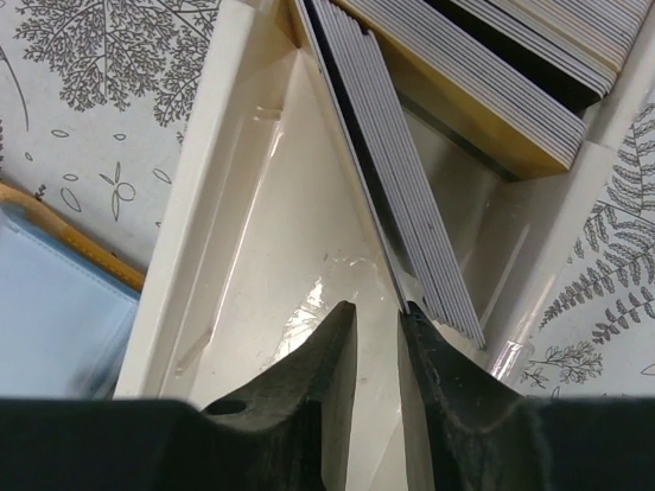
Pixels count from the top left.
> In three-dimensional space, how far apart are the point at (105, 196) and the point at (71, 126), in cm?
2.6 centimetres.
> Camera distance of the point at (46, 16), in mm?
181 millimetres.
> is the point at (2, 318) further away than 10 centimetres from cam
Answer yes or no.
Yes.
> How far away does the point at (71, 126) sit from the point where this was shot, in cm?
18.9 centimetres.
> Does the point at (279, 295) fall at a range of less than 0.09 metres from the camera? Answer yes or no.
No.
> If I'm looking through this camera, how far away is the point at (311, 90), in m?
0.175 metres.
